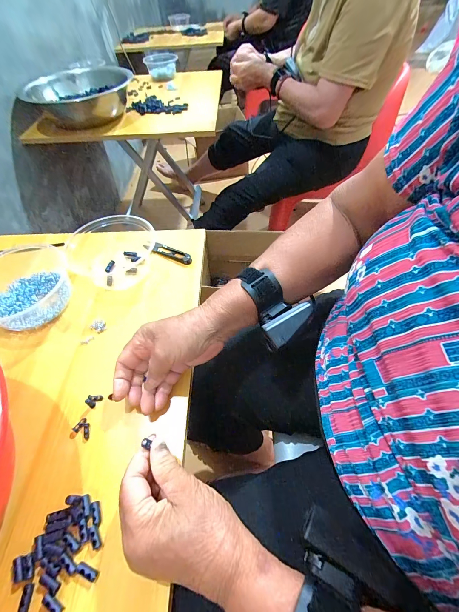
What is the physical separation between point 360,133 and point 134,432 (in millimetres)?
1020

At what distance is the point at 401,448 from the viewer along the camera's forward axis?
0.650 feet

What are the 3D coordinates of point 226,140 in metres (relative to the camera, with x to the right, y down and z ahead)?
(-0.015, -0.704, 1.176)

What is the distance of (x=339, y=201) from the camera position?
31.3cm

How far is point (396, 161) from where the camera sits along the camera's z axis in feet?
0.755

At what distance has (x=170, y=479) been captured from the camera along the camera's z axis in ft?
0.753

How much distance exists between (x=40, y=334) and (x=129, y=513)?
28.8 centimetres

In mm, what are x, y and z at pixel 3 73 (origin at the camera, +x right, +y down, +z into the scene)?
(-646, -662, 780)

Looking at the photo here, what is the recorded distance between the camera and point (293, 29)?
160.7 cm

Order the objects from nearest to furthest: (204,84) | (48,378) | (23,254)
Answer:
1. (48,378)
2. (23,254)
3. (204,84)

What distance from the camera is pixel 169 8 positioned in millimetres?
1974

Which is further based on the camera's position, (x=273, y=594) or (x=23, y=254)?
(x=23, y=254)

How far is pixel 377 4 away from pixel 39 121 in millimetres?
877

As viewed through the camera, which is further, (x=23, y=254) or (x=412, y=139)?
(x=23, y=254)

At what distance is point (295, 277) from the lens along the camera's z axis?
1.020 ft

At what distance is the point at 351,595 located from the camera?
0.611ft

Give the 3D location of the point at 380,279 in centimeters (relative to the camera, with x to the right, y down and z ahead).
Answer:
(11.4, -2.0, 20.8)

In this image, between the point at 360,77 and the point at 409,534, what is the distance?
914mm

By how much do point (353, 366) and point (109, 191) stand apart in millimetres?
1405

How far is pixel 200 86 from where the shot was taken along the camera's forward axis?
3.643 feet

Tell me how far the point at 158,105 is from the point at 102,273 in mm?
694

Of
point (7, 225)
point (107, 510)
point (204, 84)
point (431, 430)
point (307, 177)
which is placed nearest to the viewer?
point (431, 430)

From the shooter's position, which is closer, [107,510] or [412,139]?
[412,139]
